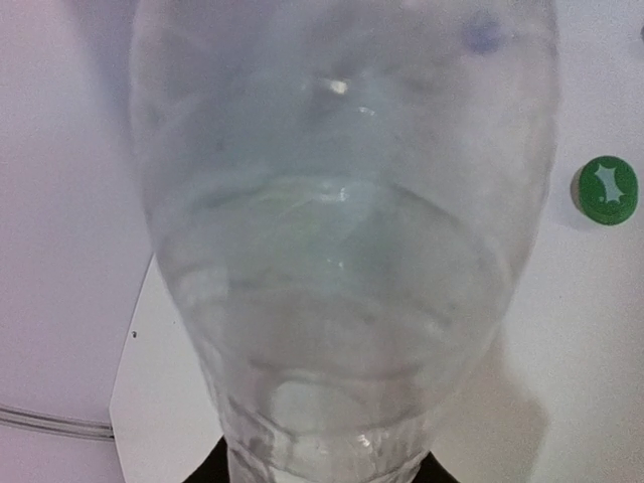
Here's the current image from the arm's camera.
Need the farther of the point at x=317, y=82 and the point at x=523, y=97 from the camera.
the point at x=317, y=82
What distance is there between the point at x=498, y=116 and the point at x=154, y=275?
around 52.8 centimeters
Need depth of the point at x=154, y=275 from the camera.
around 51.7 centimeters
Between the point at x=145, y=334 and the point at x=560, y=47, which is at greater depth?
the point at x=145, y=334
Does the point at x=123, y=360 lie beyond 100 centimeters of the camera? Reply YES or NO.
NO
